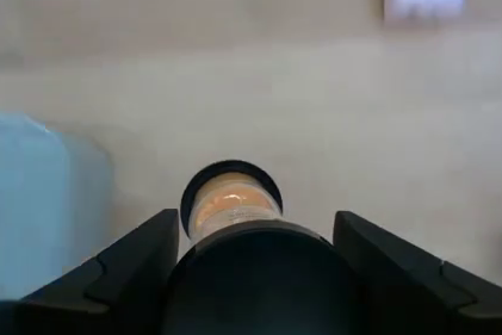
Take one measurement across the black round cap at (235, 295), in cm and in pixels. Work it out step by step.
Real size ≈ 4.2 cm
Edges: (167, 295), (359, 295)
Size in the image = 359 − 167 = 192 px
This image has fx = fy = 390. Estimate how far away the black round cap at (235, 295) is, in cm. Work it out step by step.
Depth = focal length × real size ÷ size in the image = 390 × 4.2 ÷ 192 = 8.5 cm
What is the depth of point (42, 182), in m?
0.272
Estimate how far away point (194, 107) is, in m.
0.266
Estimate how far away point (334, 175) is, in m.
0.262
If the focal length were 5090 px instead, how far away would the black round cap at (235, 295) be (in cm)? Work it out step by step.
Depth = focal length × real size ÷ size in the image = 5090 × 4.2 ÷ 192 = 111.3 cm
